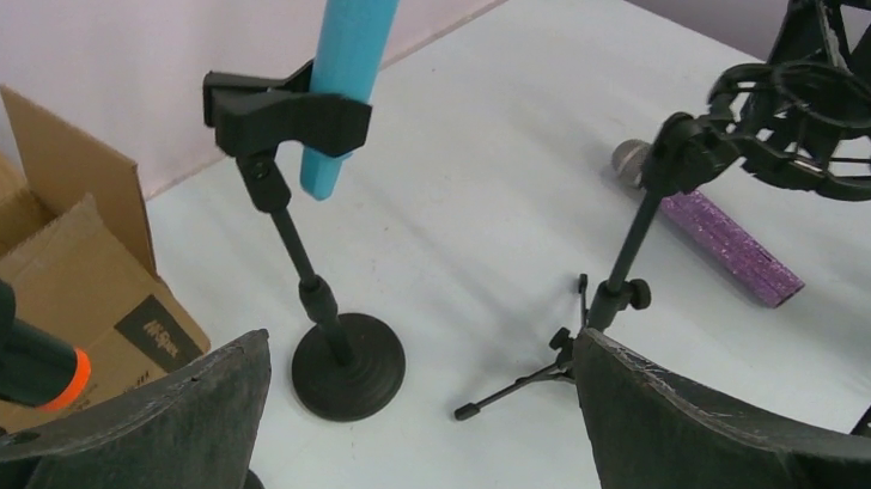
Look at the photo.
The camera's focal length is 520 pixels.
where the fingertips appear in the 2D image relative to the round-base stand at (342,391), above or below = above
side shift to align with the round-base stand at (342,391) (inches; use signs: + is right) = -3
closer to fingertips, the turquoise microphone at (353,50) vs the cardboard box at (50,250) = turquoise microphone
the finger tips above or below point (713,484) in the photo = above
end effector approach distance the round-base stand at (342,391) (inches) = 6
